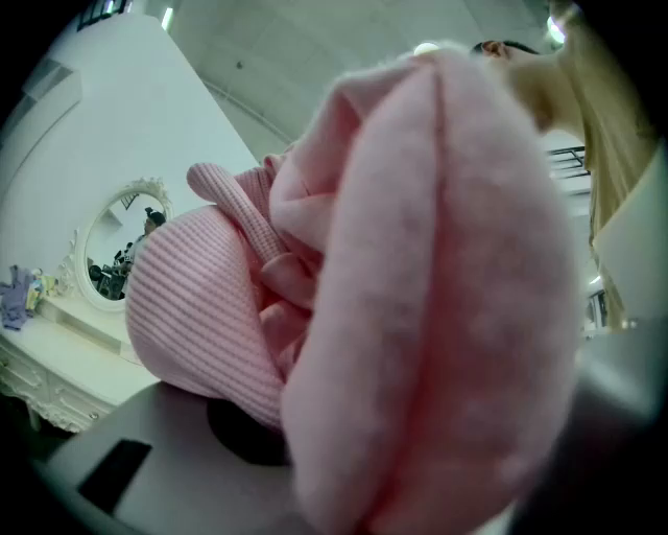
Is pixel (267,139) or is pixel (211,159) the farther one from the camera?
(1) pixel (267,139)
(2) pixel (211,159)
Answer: 1
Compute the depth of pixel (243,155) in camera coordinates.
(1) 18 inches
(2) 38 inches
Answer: 2
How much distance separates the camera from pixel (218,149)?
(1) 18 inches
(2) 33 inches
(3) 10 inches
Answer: 2
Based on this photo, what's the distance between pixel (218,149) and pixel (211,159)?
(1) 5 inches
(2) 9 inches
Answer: 1
